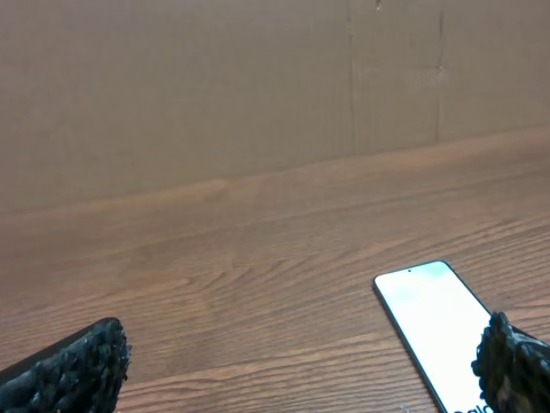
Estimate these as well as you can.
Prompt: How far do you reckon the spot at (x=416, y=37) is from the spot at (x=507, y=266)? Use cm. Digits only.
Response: 38.4

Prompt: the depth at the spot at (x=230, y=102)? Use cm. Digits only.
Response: 58.4

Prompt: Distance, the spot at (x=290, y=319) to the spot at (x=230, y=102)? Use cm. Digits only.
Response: 37.2

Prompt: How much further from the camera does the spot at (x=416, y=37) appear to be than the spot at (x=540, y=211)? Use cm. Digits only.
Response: 15.0

